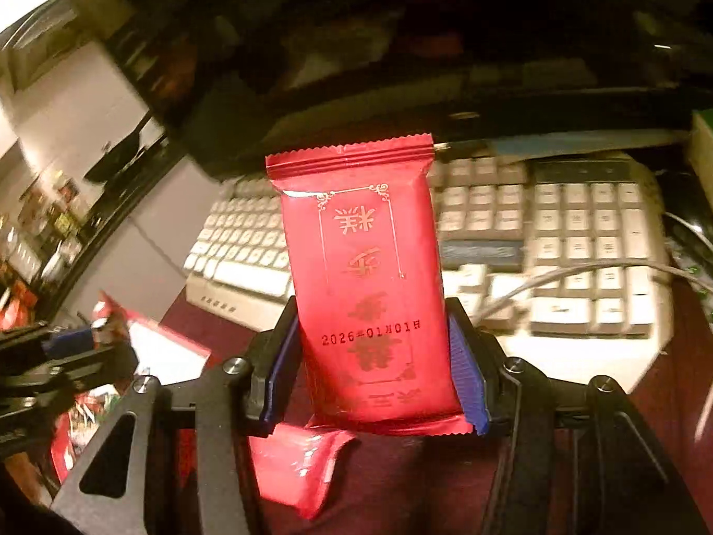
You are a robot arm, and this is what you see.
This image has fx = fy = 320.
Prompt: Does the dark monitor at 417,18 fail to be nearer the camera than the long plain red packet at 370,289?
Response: Yes.

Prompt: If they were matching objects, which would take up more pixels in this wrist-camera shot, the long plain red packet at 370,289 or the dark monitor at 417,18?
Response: The long plain red packet.

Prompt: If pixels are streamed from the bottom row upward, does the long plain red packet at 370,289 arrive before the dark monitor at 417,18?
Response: Yes.

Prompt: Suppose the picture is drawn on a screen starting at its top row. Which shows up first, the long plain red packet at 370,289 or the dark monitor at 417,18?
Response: The dark monitor.

